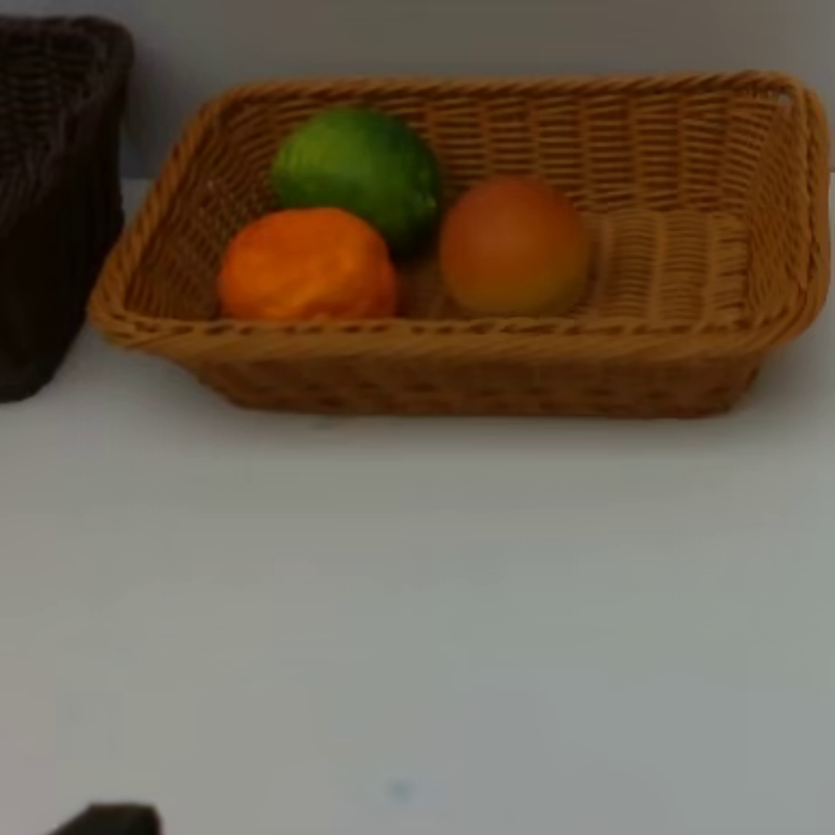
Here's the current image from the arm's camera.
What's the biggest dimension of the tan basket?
It's about 29.3 centimetres long.

